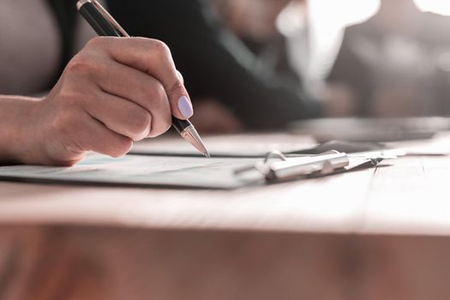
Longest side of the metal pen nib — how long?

24 millimetres.

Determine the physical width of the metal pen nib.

7 millimetres.

